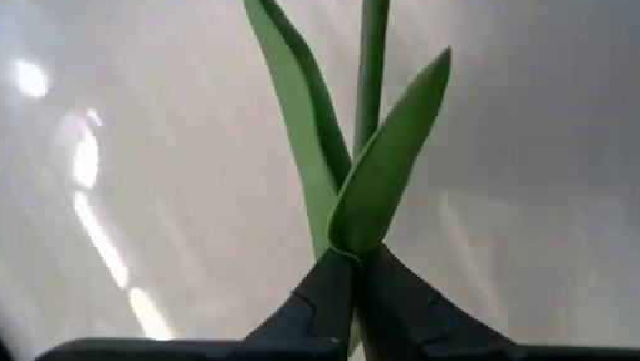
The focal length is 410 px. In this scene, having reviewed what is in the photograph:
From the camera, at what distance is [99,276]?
244 mm

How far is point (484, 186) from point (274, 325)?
10.4 cm

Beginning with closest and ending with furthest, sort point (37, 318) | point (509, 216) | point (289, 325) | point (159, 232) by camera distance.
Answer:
point (289, 325) < point (509, 216) < point (159, 232) < point (37, 318)

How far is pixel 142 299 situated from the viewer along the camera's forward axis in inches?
9.19

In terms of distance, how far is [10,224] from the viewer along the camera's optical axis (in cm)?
26.6

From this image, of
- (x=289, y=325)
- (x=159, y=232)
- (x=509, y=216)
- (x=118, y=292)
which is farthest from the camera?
(x=118, y=292)

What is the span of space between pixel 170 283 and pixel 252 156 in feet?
0.318

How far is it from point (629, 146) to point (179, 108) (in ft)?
0.549

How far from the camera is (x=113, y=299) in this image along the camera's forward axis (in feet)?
0.803

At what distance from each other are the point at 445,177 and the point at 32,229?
259 mm

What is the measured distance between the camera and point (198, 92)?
0.175 meters

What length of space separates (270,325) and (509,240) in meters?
0.110

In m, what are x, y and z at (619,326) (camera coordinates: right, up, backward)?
(0.102, -0.050, -0.138)

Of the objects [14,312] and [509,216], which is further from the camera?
[14,312]

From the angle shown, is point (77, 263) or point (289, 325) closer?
point (289, 325)

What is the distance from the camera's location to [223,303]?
0.207m

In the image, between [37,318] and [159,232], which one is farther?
[37,318]

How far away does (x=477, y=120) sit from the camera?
13.9 cm

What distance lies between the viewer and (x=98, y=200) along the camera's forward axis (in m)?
0.222

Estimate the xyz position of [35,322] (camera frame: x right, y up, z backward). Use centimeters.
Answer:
(-21.5, -10.7, -29.6)

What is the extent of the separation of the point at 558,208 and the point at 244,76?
0.408ft

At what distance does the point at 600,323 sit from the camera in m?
0.141

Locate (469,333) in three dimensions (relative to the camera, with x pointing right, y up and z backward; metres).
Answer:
(0.023, -0.024, -0.062)
